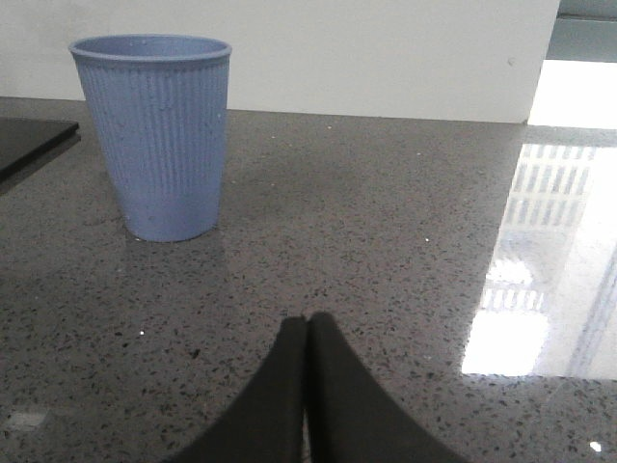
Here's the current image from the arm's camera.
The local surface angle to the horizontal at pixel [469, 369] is 0 deg.
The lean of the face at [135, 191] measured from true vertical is 9 deg.
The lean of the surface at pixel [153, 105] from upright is 6 deg.
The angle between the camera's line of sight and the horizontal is 30 deg.
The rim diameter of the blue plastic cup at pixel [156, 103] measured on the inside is 0.076 m.
